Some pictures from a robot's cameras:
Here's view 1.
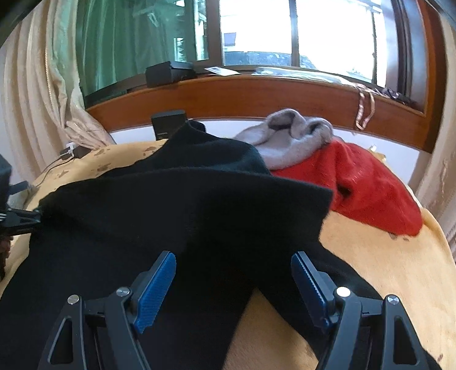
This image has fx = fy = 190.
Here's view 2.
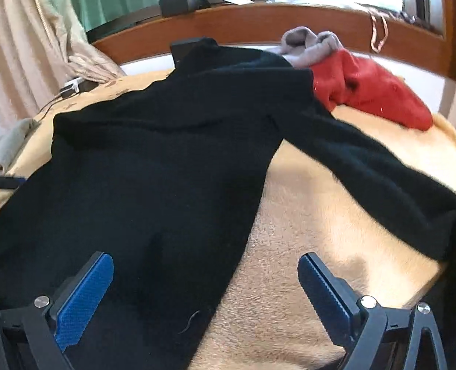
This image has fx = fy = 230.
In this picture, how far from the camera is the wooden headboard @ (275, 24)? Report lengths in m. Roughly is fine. Approximately 0.45 metres.
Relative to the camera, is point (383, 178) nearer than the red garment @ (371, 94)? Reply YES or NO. YES
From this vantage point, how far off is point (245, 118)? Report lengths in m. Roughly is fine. Estimated at 0.25 metres.
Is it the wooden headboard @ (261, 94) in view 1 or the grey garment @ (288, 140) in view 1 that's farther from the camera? The wooden headboard.
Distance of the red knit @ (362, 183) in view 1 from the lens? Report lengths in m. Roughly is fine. 0.19 metres.
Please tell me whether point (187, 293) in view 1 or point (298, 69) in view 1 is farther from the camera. Point (298, 69) in view 1 is further away.
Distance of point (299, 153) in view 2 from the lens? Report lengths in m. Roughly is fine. I'd say 0.23 metres.
